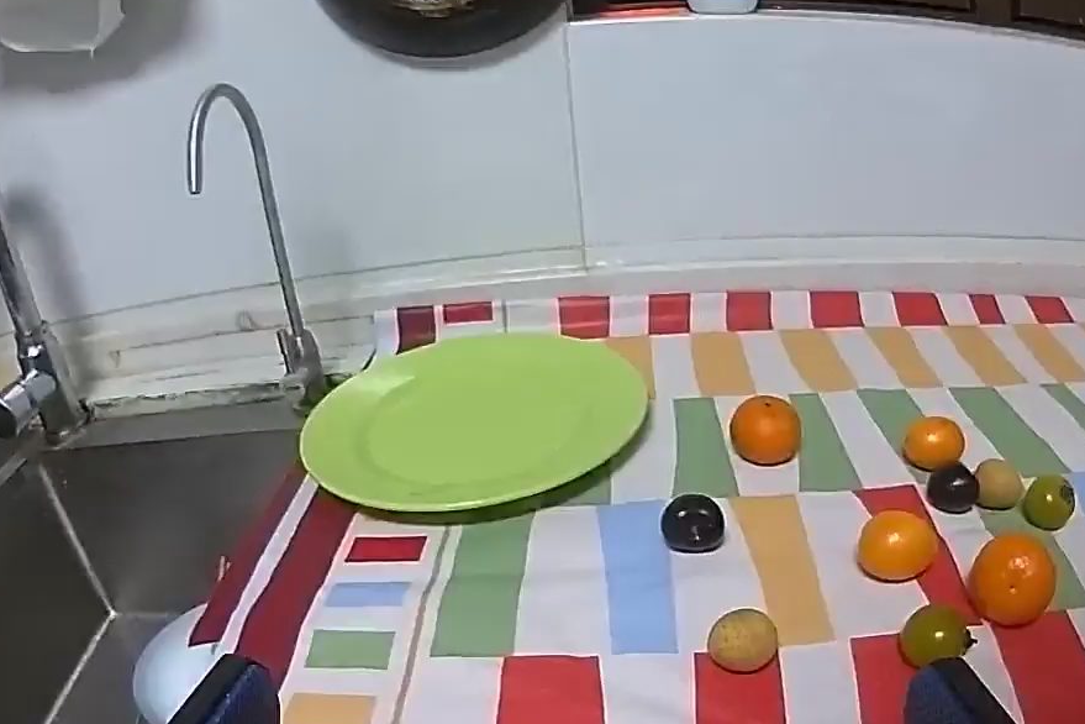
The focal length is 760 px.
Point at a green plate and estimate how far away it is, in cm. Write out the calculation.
Location: (493, 418)
Endpoints: (301, 454), (645, 389)
Span in the image = sqrt((645 - 301)**2 + (454 - 389)**2) = 350 px
True span ~ 21.8 cm
Depth = focal length * true span / span in the image = 760 * 21.8 / 350 = 47.3 cm
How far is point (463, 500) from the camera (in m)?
0.387
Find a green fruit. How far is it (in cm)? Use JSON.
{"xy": [1048, 502], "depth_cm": 34.1}
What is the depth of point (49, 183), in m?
0.557
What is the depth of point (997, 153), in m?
0.553
